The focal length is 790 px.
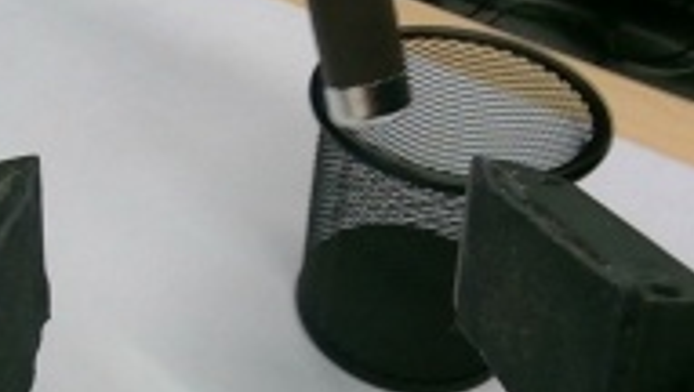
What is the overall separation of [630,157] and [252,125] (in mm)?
182

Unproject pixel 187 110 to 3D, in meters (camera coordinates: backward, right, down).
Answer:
(-0.399, -0.083, -0.044)

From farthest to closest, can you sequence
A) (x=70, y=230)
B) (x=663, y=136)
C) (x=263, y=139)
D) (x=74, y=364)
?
(x=663, y=136) > (x=263, y=139) > (x=70, y=230) > (x=74, y=364)

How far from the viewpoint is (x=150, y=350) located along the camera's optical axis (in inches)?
11.14

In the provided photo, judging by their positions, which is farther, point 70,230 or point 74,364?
point 70,230

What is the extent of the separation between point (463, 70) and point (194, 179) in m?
0.134

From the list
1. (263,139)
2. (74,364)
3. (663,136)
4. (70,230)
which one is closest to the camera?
(74,364)

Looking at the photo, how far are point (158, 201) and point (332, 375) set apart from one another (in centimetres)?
11.5

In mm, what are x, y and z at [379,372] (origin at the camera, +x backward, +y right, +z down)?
(-283, 10, 61)

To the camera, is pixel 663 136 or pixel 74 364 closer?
pixel 74 364

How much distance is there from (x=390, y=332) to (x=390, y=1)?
0.422ft

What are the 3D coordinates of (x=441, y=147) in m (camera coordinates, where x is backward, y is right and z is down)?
(-0.309, 0.033, -0.019)

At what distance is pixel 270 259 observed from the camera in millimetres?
328

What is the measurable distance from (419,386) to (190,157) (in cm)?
15.5

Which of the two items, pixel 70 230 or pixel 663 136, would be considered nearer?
pixel 70 230

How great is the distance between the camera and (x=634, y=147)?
1.380 feet

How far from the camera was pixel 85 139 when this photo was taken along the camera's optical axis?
37.1 cm

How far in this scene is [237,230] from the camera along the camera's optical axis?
337mm

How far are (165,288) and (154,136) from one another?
0.102 metres

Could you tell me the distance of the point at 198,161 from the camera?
0.369 meters

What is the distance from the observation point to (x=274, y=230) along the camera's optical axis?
34.0 centimetres

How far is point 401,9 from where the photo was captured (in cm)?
55.4

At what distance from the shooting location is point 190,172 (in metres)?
0.363
